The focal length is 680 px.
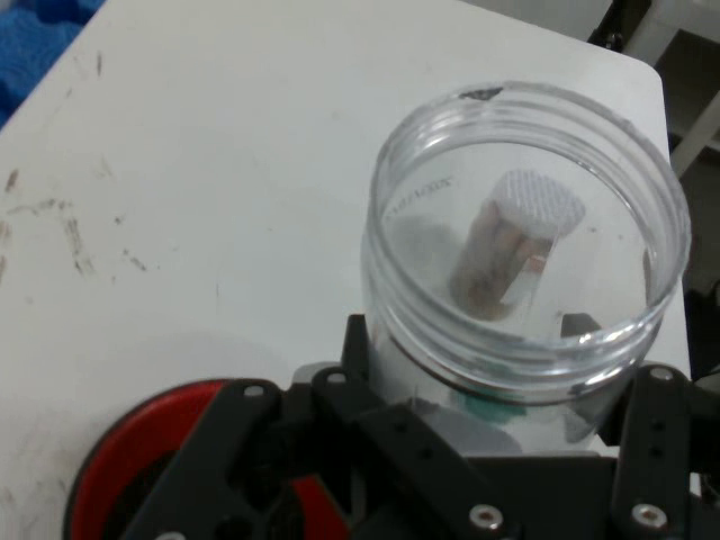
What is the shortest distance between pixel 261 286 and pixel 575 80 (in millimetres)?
455

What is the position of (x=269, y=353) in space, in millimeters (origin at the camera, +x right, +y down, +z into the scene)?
(-67, 62, 494)

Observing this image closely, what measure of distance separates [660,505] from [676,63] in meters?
1.55

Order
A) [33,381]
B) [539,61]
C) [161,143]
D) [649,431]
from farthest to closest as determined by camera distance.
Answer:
[539,61] → [161,143] → [33,381] → [649,431]

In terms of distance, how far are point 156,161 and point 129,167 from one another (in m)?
0.02

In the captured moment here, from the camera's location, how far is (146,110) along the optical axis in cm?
60.4

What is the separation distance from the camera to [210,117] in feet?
2.02

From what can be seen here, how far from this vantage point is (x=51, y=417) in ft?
1.43

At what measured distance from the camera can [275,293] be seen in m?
0.52

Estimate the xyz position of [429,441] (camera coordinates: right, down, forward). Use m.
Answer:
(0.011, 0.028, 0.111)

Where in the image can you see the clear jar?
(529,293)

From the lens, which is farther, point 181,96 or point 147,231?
point 181,96

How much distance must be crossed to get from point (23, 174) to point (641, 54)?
3.484 feet

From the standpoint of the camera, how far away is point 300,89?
66.1 cm

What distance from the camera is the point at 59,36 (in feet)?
2.31

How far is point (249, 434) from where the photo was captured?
12.7 cm

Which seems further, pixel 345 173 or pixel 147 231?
pixel 345 173

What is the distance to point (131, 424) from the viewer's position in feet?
1.26
